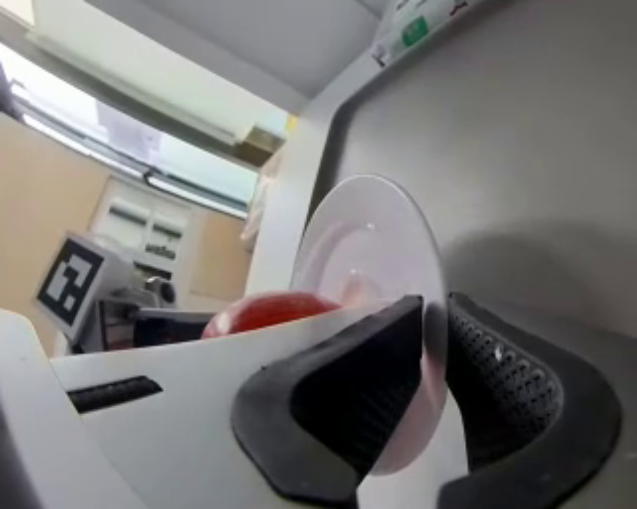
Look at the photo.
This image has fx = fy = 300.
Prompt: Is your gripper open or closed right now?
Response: It is closed on the edge of a pale plate.

Prompt: Say the depth of the spot at <245, 183>. [centimetres] Tell me briefly.
Response: About 204.9 cm.

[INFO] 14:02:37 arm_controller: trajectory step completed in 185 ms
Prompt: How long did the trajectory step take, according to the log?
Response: The trajectory step took 185 ms.

Prompt: What is the distance between the camera and the plate near <371, 245> (centimetres)? Tell me briefly.
Response: It's about 15.0 cm away.

Prompt: Please report the distance between the lens and the spot at <375, 241>. [centimetres] Tell me briefly.
Response: Roughly 14.7 cm from the viewpoint.

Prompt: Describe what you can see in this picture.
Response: A black-fingered gripper is holding a pale, round plate by its edge, with a shiny red object behind it, a grey surface to the right and a room with a black-and-white square marker to the left.

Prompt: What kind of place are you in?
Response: I'm indoors, in a bright room beside a smooth grey surface with a white edge.

